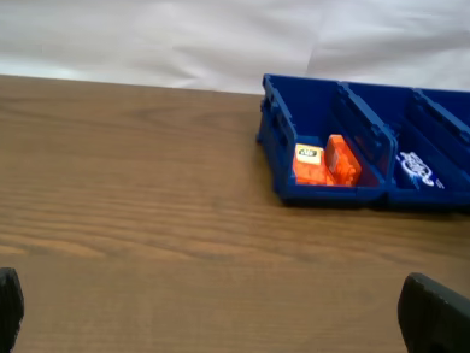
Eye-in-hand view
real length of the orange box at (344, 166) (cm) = 5.2
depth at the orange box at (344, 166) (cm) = 39.1
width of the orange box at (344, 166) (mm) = 29
